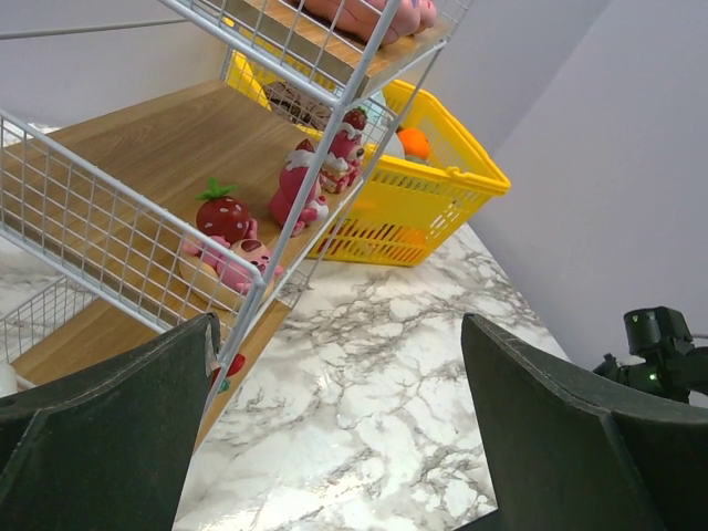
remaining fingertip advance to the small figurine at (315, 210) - 17 cm
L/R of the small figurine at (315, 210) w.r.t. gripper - left
